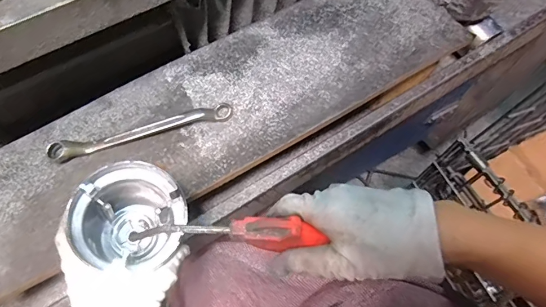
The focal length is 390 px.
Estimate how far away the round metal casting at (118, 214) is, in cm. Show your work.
Edges: (63, 214), (188, 214)
True size across the view ≈ 11.1 cm
Size in the image = 188 - 63 = 125 px
Depth = focal length * true size / size in the image = 390 * 11.1 / 125 = 34.6 cm
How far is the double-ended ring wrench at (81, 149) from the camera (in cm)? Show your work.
Edges: (46, 155), (232, 109)
True size across the view ≈ 22.9 cm
Size in the image = sqrt((232 - 46)^2 + (155 - 109)^2) = 192 px
Depth = focal length * true size / size in the image = 390 * 22.9 / 192 = 46.5 cm
